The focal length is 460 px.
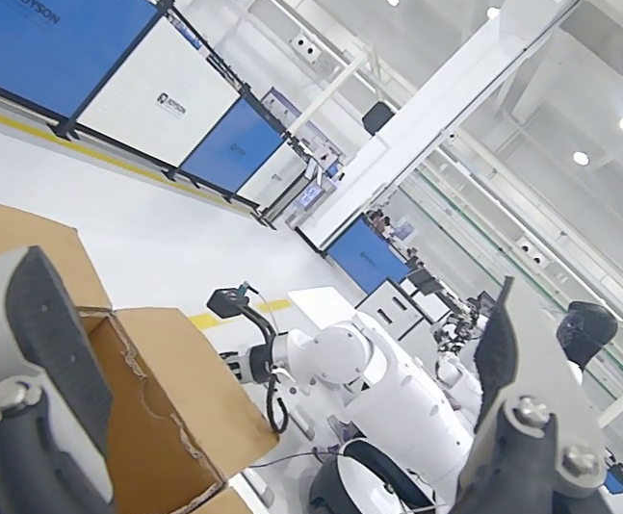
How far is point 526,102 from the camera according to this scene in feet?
30.23

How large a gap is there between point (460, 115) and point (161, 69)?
19.723 ft

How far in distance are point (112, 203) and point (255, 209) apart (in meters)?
3.78

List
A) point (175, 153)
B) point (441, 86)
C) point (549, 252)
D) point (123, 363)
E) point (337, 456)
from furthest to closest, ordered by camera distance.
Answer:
point (549, 252), point (441, 86), point (175, 153), point (337, 456), point (123, 363)

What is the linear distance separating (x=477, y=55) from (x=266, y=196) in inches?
169.93

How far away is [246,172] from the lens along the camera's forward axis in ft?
17.89

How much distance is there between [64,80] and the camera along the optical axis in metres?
2.70

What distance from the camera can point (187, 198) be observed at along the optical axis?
4.30 metres

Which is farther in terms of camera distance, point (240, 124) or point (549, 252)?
point (549, 252)

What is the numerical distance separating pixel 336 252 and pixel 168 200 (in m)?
4.86

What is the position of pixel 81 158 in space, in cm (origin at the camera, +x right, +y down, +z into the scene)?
(-152.8, -66.1, 294.8)

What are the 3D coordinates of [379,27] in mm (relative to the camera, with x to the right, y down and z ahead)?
(1377, -4640, 9337)

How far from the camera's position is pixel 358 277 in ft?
27.00

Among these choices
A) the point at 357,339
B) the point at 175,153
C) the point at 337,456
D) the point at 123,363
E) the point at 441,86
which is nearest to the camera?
the point at 123,363

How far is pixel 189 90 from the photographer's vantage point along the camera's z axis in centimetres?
358.8

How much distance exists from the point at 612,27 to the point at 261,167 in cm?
584.9

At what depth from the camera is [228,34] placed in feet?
28.65

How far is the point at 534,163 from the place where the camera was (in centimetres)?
982.2

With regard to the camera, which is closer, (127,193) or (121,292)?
(121,292)

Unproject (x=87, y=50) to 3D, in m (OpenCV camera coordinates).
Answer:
(-1.348, -1.249, 2.653)

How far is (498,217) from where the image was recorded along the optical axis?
998.4 centimetres

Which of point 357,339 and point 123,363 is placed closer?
point 123,363

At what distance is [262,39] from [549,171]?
644.3cm
